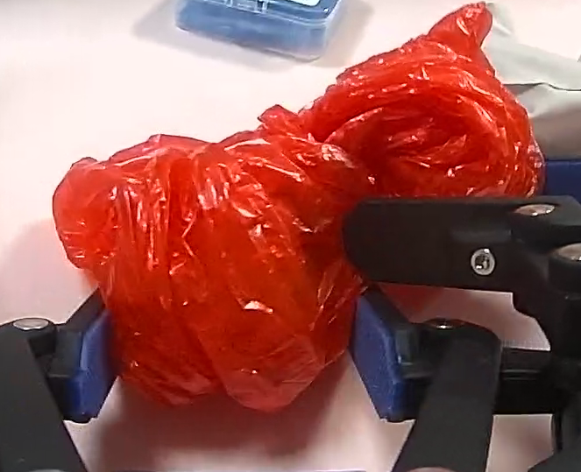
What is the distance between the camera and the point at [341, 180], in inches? The depth is 5.4 inches.
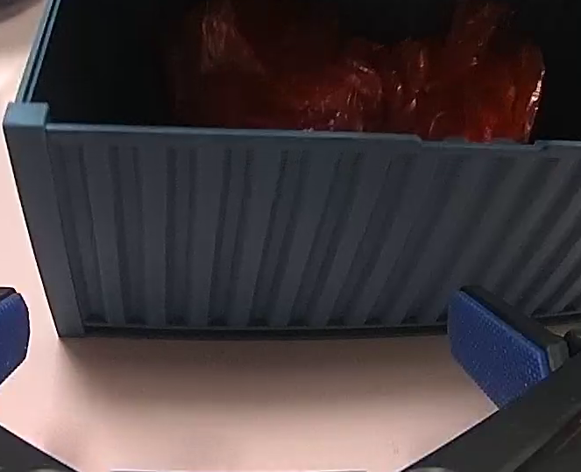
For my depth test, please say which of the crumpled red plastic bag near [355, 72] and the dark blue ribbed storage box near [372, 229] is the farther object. My answer is the crumpled red plastic bag.
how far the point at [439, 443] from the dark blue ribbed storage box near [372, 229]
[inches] Estimated: 3.1 inches.
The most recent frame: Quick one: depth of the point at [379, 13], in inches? That's 8.9 inches.
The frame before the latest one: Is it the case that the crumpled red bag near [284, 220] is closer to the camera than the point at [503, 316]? yes
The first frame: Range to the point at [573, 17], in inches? 13.7 inches.
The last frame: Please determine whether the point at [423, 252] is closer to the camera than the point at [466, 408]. yes
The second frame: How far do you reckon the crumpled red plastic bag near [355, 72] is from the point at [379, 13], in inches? They're about 1.6 inches apart.
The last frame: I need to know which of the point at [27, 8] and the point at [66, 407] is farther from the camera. The point at [27, 8] is more distant.
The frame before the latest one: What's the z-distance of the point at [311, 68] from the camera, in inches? Maybe 10.6 inches.
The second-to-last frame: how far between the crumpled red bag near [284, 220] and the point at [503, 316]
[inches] My estimate is 3.6 inches.
